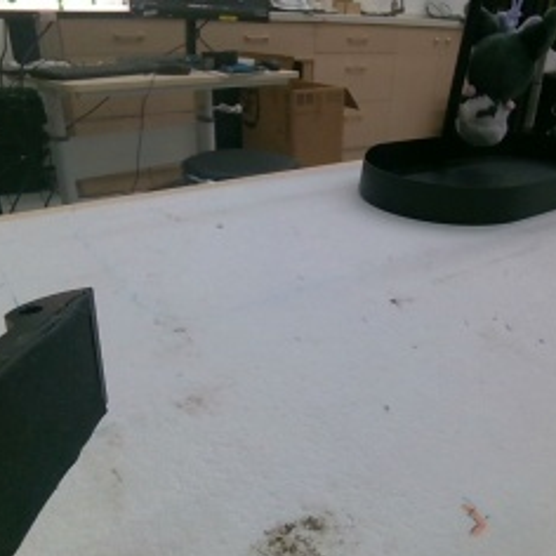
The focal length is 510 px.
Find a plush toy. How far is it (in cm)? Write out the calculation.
Position in the image: (512, 48)
Edge pixels: (471, 51), (529, 82)
Apparent size = √((529 - 471)² + (82 - 51)²) = 66 px
Real size ≈ 6.0 cm
Distance from the camera = focal length × real size / apparent size = 510 × 6.0 / 66 = 46.4 cm
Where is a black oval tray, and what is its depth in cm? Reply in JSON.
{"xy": [484, 194], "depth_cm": 37.5}
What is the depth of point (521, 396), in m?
0.205
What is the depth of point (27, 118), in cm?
204.9
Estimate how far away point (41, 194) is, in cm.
216.0
